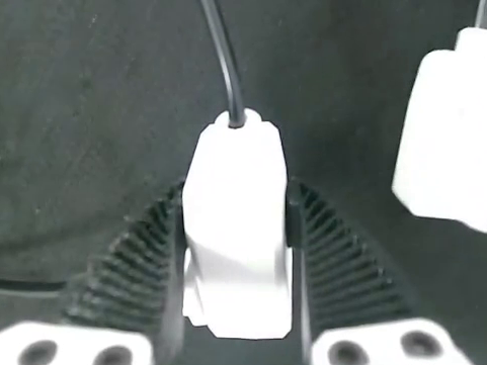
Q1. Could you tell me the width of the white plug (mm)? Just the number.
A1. 24

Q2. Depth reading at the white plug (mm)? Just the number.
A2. 110

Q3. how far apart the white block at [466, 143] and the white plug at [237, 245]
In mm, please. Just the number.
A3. 66

